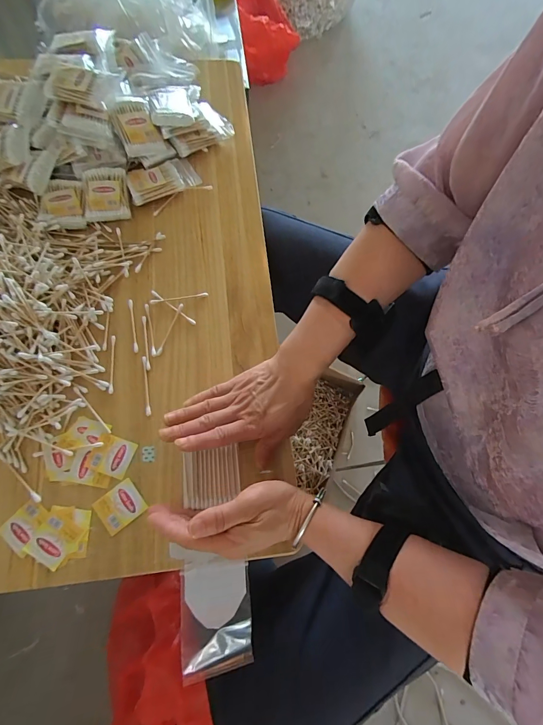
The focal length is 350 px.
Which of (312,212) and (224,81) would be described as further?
(312,212)

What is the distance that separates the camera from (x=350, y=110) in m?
1.23

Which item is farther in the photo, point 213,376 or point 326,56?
point 326,56

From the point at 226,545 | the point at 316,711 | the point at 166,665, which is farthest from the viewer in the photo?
the point at 166,665

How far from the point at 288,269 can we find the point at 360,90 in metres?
1.11

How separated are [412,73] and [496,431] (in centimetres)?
157.7

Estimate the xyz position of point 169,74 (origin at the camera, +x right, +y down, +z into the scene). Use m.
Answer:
(-0.154, -0.435, 0.523)

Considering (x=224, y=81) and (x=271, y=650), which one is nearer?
(x=271, y=650)

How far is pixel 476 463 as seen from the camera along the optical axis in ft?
0.88

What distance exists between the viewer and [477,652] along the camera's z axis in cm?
22.7

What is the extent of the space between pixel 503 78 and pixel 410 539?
0.34 metres

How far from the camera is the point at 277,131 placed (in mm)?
1160

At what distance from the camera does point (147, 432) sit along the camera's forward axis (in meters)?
0.39

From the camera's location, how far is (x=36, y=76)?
0.47 metres

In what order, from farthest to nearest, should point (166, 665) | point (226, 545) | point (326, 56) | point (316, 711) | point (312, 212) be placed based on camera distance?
point (326, 56) → point (312, 212) → point (166, 665) → point (316, 711) → point (226, 545)

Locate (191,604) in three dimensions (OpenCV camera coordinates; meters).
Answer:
(-0.077, 0.235, 0.336)

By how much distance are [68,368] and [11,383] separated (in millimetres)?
56

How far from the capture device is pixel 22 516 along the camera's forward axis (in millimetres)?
353

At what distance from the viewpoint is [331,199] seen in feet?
3.76

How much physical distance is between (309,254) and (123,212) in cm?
28.3

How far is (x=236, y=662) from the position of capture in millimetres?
336

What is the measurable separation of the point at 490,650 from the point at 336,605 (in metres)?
0.20

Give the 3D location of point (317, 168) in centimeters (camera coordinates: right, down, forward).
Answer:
(15.3, -65.0, 115.9)
